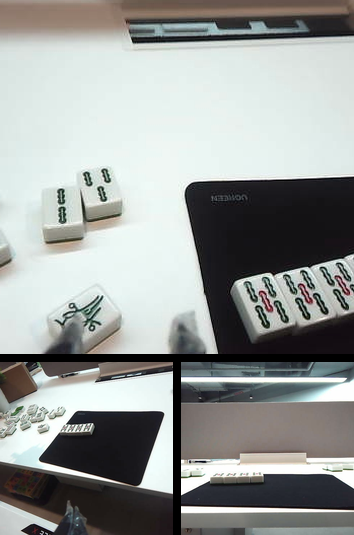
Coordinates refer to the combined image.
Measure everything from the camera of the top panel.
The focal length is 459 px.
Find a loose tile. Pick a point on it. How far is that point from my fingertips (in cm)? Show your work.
Where the fingertips would meet: pixel (125, 343), depth ≈ 9.5 cm
Loose tile: pixel (86, 314), depth ≈ 32.8 cm
Forward = object depth - fingertip depth = 32.8 - 9.5 = 23.3 cm
Right of the fingertips ≈ -5.1 cm
Down from the fingertips ≈ 7.3 cm
Total distance = √(forward² + right² + down²) = √(23.3² + (-5.1)² + 7.3²) = 24.9 cm
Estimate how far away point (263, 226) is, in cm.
42.3
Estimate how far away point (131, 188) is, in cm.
44.0
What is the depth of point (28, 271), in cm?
36.9
